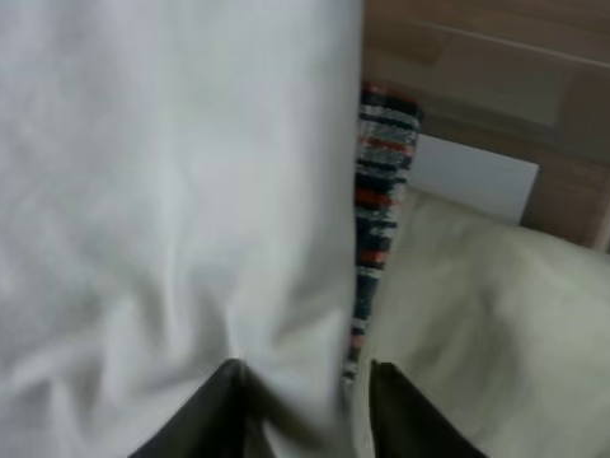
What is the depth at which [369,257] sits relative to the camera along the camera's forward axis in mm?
146

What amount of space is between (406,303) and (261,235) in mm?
105

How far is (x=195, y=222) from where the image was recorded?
10.4 cm

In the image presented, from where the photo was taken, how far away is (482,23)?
0.227 metres

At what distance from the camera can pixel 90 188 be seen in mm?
114

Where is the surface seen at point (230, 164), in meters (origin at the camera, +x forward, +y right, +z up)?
(0.100, -0.018, 0.015)

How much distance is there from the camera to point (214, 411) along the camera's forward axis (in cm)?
6.8

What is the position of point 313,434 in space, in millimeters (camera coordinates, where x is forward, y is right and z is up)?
(85, 2, -42)

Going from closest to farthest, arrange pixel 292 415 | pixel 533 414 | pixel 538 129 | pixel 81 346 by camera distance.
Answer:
pixel 292 415
pixel 81 346
pixel 533 414
pixel 538 129

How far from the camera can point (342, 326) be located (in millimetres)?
90

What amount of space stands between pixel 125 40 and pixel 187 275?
0.065 metres

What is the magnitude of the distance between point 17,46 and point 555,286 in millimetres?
202

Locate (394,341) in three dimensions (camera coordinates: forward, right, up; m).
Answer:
(0.180, 0.039, -0.049)

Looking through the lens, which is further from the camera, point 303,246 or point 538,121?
point 538,121

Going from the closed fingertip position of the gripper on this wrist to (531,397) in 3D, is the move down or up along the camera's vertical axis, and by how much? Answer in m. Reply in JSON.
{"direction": "down", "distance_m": 0.036}

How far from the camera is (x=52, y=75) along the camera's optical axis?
113 mm

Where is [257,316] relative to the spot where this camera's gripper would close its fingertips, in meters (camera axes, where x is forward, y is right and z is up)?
(-0.004, -0.013, 0.015)

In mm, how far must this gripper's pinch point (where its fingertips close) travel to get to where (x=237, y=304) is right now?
25

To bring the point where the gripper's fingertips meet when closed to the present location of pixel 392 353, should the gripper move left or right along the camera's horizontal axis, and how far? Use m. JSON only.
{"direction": "right", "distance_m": 0.036}

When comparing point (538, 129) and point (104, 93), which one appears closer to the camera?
point (104, 93)

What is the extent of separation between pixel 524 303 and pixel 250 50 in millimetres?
146

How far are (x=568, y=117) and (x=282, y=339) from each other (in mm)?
214

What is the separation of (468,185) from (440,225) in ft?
0.202

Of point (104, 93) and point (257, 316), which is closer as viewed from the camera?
point (257, 316)

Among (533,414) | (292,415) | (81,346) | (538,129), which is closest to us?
(292,415)

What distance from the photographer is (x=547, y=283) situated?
0.547 ft

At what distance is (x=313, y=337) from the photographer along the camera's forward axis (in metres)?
0.088
